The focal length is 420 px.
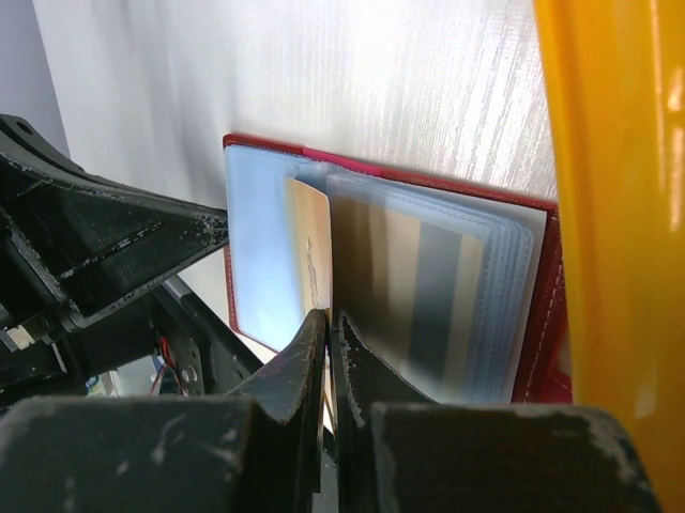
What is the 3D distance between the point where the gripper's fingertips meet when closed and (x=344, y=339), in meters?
0.039

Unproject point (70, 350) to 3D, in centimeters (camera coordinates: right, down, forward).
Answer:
(-19.6, 6.5, 29.8)

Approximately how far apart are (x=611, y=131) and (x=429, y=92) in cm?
4.8

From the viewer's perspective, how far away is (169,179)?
0.897ft

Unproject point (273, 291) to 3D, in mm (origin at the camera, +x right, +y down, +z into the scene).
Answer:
(-31, 14, 189)

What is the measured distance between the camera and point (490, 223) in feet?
0.344

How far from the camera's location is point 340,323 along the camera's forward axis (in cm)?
12.5

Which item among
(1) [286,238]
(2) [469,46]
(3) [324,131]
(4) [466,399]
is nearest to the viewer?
(2) [469,46]

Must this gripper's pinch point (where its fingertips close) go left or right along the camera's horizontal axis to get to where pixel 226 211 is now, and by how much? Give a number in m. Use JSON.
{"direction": "left", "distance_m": 0.053}

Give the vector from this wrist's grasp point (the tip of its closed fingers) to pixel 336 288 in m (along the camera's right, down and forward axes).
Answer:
(0.002, -0.010, 0.006)

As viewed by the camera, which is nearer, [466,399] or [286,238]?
[466,399]

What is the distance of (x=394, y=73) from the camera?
0.118 metres

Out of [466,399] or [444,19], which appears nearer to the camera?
[444,19]

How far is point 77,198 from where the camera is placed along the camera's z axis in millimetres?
179

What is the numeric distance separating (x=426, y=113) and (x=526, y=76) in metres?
0.028

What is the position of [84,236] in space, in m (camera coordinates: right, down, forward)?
(-0.114, -0.010, 0.183)

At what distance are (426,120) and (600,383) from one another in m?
0.077

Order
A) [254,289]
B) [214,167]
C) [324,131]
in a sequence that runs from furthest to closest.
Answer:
[214,167] > [254,289] > [324,131]

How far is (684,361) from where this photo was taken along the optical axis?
79mm

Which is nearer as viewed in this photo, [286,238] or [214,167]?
[286,238]

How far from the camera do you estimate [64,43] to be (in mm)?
385

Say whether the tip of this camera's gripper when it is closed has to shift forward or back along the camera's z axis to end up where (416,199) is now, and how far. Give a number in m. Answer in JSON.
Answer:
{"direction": "back", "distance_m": 0.028}

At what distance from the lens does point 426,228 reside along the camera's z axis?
0.120m

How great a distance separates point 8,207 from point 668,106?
0.218 m

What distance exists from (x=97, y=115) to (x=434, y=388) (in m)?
0.376

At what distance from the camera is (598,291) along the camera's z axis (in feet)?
0.288

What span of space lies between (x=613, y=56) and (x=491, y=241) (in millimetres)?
46
